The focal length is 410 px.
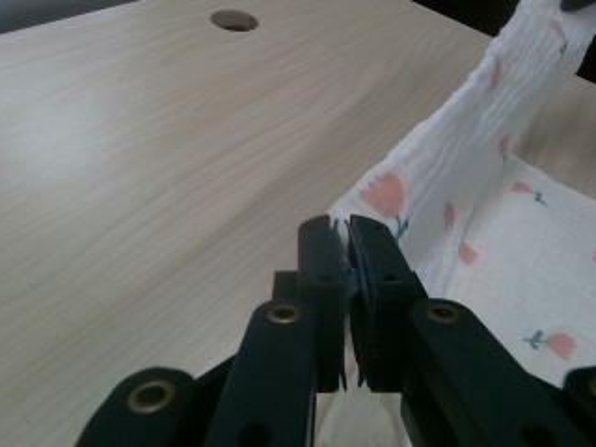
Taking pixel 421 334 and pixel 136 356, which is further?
pixel 136 356

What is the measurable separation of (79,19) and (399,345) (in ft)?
1.39

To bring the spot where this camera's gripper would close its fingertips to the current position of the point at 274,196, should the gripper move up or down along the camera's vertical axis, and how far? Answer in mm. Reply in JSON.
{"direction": "up", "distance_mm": 25}

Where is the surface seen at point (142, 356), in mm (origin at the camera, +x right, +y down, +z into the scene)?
(-73, 62, 189)

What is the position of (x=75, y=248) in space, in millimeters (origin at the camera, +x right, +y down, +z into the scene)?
(-121, 14, 221)

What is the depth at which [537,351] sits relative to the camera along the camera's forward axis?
0.22m

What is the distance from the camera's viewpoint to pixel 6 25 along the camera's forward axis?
1.40 m

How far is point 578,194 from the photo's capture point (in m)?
0.32

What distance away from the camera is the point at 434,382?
0.06 meters

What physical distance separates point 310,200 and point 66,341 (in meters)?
0.16

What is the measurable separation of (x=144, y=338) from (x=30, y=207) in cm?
10.9

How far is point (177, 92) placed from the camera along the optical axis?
32.6cm

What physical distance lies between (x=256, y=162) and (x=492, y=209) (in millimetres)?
176

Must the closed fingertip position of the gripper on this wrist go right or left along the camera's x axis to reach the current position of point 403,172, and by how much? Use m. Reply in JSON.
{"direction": "right", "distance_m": 0.036}

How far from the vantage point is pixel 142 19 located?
391 mm

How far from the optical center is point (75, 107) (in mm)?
295

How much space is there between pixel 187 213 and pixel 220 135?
3.13 inches

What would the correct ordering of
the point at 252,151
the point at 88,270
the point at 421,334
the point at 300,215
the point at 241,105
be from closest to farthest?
the point at 421,334, the point at 88,270, the point at 300,215, the point at 252,151, the point at 241,105

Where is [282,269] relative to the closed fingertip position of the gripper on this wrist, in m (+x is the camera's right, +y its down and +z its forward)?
(-0.020, 0.019, 0.119)

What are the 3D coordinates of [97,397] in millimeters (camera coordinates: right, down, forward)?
(-87, 76, 175)

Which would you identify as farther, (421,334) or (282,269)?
(282,269)

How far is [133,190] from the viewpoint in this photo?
0.25 m

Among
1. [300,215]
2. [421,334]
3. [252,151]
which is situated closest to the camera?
[421,334]

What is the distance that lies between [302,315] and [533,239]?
0.877 feet

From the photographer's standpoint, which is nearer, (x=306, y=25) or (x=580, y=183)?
(x=580, y=183)

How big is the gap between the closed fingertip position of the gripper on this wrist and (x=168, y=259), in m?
0.14

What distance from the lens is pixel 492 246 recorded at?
0.27 metres
